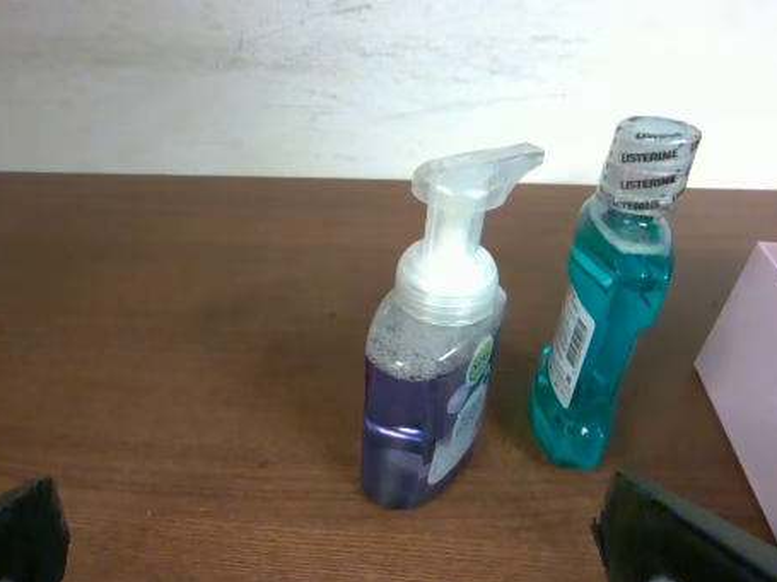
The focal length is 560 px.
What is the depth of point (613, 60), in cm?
53.1
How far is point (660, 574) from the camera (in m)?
0.079
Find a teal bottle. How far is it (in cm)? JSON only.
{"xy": [622, 248], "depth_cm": 23.2}
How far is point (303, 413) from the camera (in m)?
0.326
